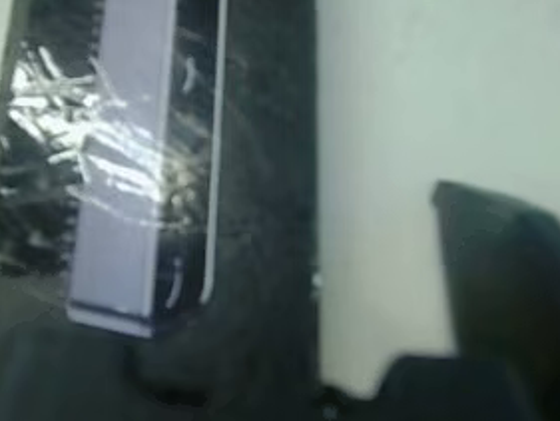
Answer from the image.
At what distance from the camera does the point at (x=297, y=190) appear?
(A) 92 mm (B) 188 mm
A
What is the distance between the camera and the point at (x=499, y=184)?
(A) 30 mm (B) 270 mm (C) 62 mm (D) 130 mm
D
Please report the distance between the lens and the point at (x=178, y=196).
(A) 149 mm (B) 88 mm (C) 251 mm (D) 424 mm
B
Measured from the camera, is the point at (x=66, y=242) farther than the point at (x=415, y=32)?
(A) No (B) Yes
A
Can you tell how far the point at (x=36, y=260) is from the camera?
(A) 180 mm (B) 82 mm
B
